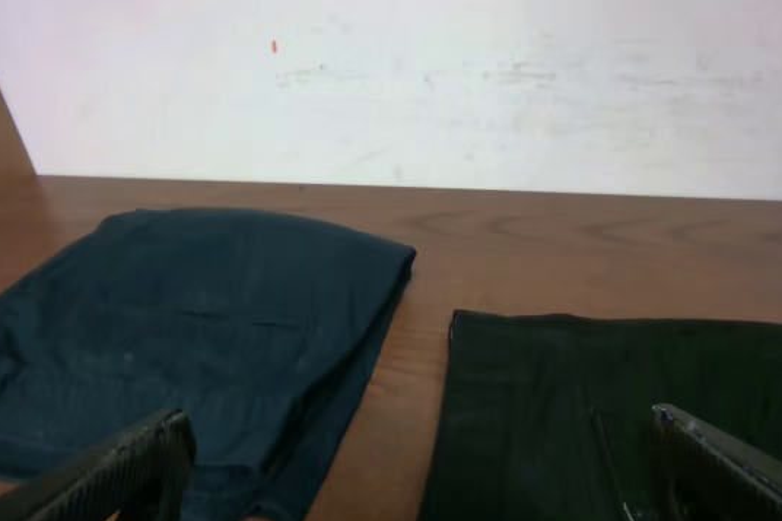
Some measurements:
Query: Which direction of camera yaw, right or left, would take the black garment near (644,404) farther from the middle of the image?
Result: Left
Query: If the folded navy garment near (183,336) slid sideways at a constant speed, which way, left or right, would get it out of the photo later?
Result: Right
